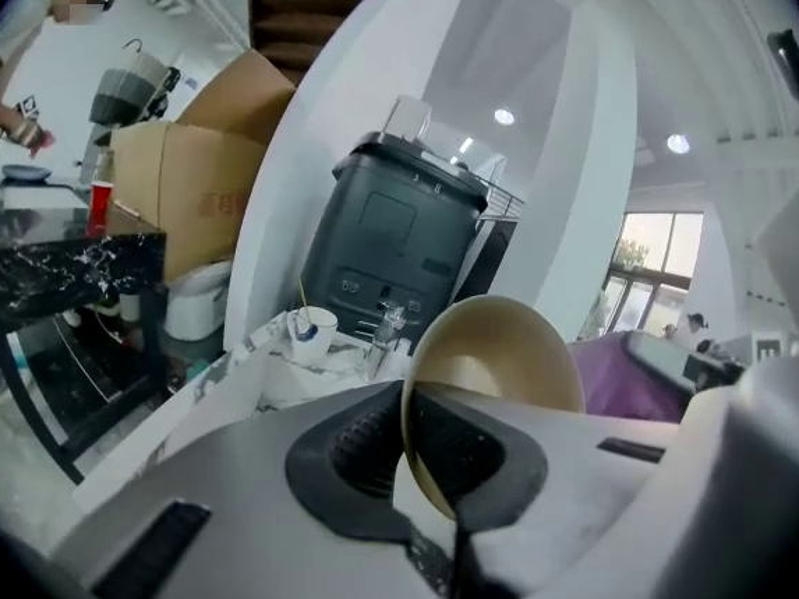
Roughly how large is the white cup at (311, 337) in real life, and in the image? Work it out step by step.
Physical size ≈ 10.8 cm
Edges: (311, 307), (311, 365)
Size in the image = 365 - 307 = 58 px
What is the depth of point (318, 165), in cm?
76.3
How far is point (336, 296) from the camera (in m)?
0.665
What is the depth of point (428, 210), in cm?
66.6
